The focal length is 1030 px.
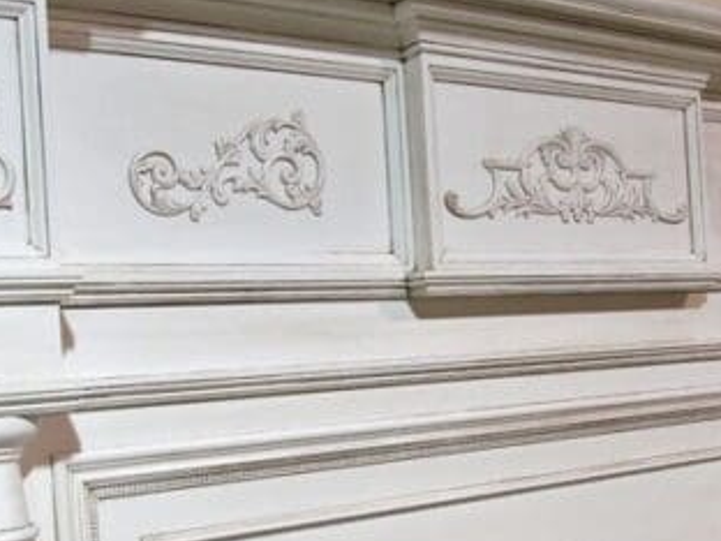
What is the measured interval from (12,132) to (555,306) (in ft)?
2.77

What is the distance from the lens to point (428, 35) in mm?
1390

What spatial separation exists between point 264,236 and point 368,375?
22 centimetres

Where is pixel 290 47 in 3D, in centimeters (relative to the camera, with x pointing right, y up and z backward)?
(-9, 28, -133)

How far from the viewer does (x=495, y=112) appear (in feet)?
4.82

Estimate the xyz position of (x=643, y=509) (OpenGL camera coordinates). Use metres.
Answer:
(0.46, -0.39, -1.63)

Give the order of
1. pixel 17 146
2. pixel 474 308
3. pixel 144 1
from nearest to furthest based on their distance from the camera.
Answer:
pixel 17 146 → pixel 144 1 → pixel 474 308

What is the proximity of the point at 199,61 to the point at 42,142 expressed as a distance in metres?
0.28

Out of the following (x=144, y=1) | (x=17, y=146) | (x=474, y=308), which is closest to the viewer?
(x=17, y=146)

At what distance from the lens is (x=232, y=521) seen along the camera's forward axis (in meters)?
1.22

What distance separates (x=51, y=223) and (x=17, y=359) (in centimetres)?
15

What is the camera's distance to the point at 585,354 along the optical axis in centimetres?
155

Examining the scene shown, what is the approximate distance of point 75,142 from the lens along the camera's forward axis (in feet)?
3.85

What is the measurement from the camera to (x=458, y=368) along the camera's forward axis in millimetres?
1414

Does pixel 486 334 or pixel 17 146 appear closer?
pixel 17 146

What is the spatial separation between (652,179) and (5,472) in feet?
3.54

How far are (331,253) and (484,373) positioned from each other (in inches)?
11.4

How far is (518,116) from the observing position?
4.91ft

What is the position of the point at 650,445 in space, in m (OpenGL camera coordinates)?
(0.47, -0.28, -1.65)

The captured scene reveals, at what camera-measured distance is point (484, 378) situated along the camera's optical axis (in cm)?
146

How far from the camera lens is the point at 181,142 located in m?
1.24

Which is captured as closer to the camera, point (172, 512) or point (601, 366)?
point (172, 512)

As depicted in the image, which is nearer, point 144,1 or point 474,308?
point 144,1
